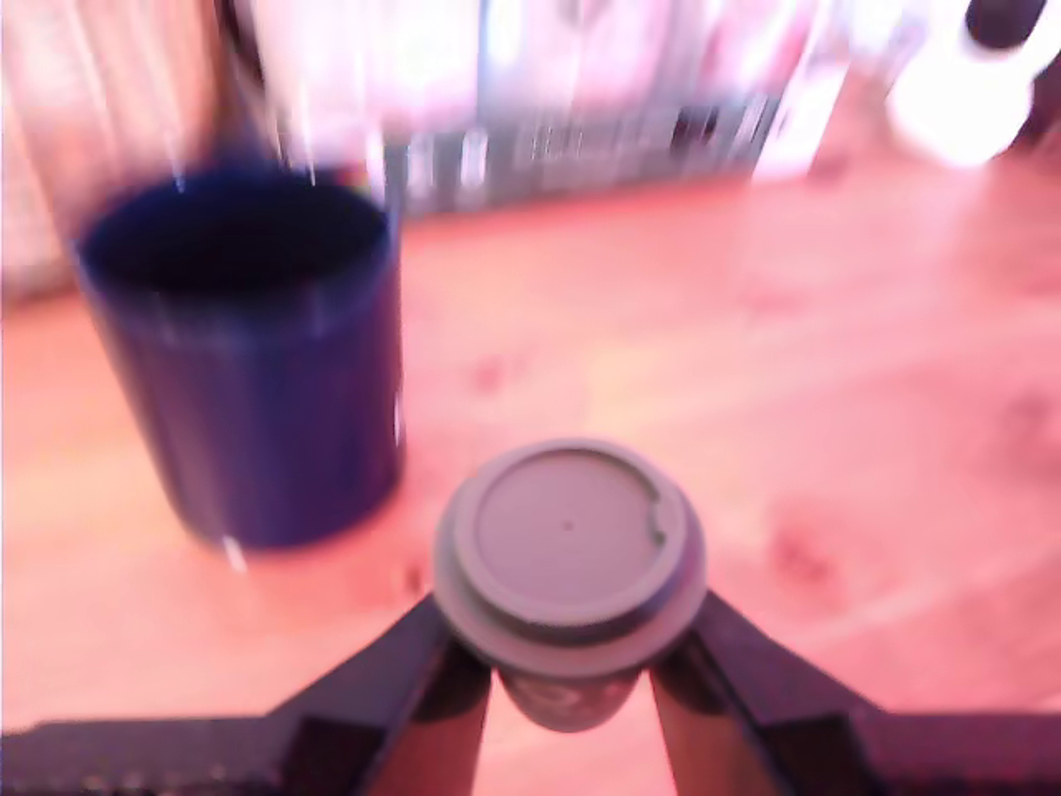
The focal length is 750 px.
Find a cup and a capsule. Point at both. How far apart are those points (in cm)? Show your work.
Cup: pixel (251, 355), depth: about 17.7 cm
Capsule: pixel (571, 564), depth: about 9.2 cm
Difference across the image: about 7.6 cm
Depth difference = 17.7 - 9.2 = 8.5 cm
Straight-line distance = sqrt(difference across the image^2 + depth difference^2) = sqrt(7.6^2 + 8.5^2) = 11.4 cm
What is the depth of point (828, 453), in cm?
29.4
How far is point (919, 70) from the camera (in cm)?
48.3
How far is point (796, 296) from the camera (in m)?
0.36
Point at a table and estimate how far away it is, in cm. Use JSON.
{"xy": [864, 417], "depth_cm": 30.9}
